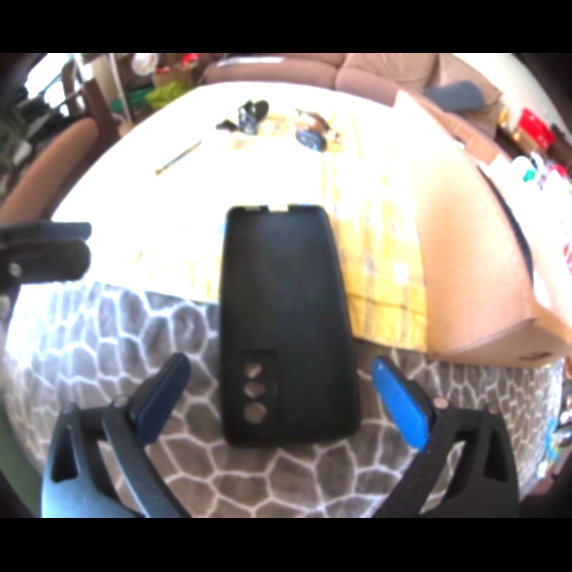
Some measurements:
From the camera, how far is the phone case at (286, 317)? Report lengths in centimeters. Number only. 12.9
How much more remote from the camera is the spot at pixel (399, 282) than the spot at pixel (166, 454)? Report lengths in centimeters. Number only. 5.3
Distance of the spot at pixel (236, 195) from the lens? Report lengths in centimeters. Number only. 17.1
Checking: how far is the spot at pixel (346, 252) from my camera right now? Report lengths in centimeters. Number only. 15.2
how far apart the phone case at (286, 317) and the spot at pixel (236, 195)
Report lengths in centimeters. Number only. 11.3
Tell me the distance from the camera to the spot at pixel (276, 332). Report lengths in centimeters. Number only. 12.6
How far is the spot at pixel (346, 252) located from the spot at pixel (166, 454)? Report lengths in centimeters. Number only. 18.2
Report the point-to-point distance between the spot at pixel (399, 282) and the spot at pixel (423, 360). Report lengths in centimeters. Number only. 6.0
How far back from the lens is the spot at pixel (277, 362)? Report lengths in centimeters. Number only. 12.0
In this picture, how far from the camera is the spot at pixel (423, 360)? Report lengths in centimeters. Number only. 12.5
